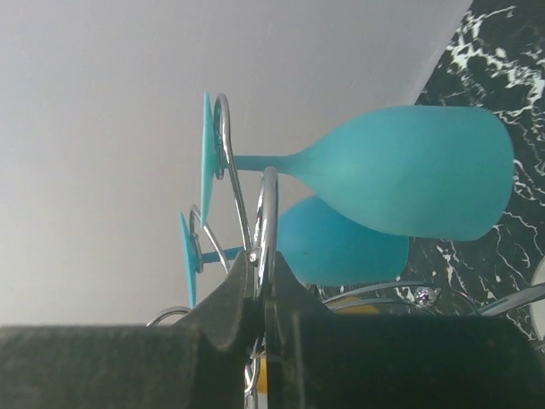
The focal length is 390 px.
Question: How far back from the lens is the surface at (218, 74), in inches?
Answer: Depth: 18.4 inches.

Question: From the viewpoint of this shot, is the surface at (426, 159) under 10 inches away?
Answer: Yes

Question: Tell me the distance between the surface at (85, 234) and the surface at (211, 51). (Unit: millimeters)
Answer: It comes to 336 millimeters.

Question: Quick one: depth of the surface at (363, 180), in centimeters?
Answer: Depth: 20.4 centimeters.

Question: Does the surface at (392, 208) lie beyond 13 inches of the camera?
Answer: No

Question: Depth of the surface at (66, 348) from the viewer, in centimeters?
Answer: The camera is 3.3 centimeters from the surface at (66, 348).

